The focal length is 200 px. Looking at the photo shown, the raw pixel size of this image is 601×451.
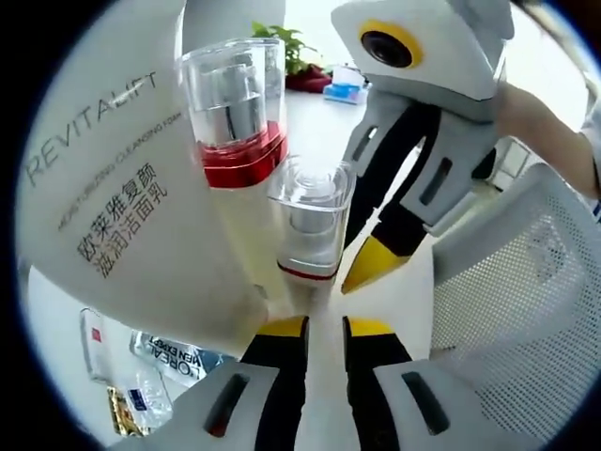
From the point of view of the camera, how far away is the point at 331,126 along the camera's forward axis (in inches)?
16.15

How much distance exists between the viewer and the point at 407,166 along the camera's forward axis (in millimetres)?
309

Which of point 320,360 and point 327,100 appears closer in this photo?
point 320,360

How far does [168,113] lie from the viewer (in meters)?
0.03

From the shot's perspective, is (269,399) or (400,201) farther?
(400,201)

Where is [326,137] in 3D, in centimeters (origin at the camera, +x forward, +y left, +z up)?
(36.2, -1.3, 18.4)

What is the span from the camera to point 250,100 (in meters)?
0.05

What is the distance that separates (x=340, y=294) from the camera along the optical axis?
0.534 feet

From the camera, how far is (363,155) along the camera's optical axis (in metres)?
0.11

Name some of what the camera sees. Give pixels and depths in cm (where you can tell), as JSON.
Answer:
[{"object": "big white tube", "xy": [132, 198]}, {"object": "pump bottle", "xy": [233, 108], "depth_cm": 4.9}, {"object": "white mesh basket", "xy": [526, 310]}, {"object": "plant", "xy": [294, 62], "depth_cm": 62.4}, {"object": "small bottle", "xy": [315, 221], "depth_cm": 6.2}]

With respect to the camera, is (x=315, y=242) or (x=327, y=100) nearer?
(x=315, y=242)

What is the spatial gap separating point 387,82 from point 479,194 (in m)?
0.07

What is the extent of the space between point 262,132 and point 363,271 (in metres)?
0.09

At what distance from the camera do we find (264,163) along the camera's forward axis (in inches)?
2.47

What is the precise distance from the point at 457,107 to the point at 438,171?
3.4 centimetres

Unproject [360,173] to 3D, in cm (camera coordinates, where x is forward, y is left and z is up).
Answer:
(11.5, -2.4, 3.5)

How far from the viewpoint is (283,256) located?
0.259ft

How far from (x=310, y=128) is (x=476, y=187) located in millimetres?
397
